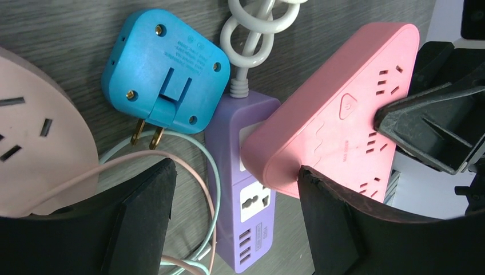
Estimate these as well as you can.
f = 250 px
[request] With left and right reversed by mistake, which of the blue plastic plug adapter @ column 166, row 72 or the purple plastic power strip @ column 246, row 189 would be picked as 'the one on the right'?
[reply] the blue plastic plug adapter
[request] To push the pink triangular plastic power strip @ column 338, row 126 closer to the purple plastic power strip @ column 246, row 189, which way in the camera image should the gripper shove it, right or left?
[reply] left
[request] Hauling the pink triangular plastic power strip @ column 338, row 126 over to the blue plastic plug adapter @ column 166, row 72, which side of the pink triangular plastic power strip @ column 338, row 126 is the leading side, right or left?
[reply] left
